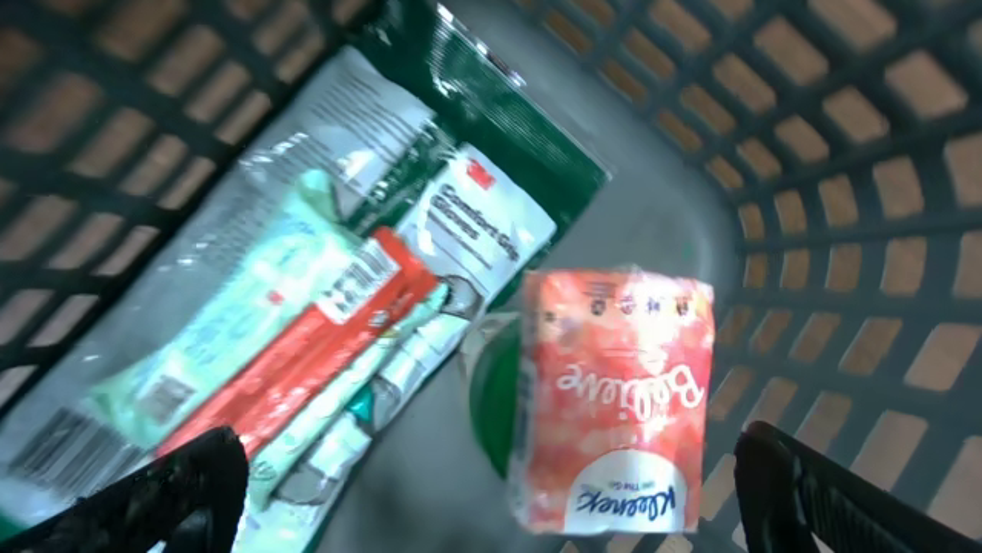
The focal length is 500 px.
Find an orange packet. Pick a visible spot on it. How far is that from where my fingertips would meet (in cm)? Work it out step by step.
Where the fingertips would meet: pixel (487, 454), depth ≈ 9.5 cm
Orange packet: pixel (616, 390), depth ≈ 13.8 cm
Ahead = object depth − fingertip depth = 13.8 − 9.5 = 4.3 cm
Right of the fingertips ≈ 3.5 cm
Down from the fingertips ≈ -0.2 cm
Straight-line distance = √(ahead² + right² + down²) = √(4.3² + 3.5² + (-0.2)²) = 5.5 cm
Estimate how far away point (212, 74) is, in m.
0.18
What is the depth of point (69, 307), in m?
0.20
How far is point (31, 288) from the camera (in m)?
0.17
